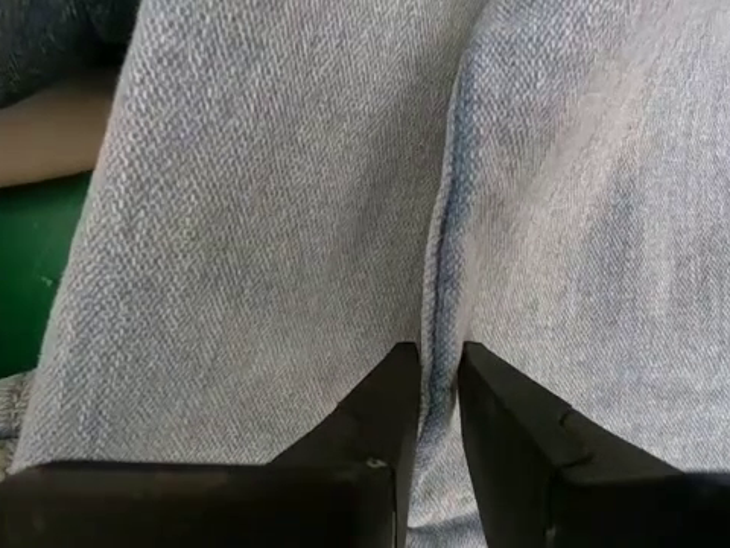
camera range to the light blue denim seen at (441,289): 10.1 cm
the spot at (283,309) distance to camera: 10.8 cm
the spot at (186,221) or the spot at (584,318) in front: the spot at (186,221)
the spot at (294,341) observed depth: 11.1 cm
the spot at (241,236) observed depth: 10.0 cm
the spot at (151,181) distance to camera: 9.0 cm
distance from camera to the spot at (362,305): 11.4 cm
